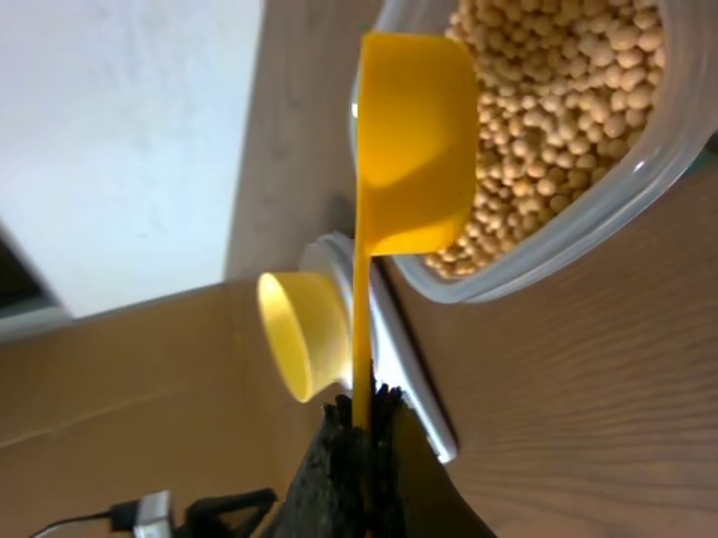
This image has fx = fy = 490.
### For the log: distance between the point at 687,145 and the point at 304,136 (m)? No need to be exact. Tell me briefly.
Around 0.42 metres.

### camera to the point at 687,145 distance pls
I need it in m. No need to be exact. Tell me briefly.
0.11 metres.

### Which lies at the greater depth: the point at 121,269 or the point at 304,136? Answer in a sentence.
The point at 121,269, it's more distant.

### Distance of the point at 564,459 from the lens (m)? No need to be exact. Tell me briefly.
0.27 metres or so.

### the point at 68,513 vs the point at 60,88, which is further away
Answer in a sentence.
I think the point at 68,513.

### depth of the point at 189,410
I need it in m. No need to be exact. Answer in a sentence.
The point at 189,410 sits about 1.11 metres away.

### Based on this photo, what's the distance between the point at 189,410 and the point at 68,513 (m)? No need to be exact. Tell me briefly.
Just about 0.30 metres.

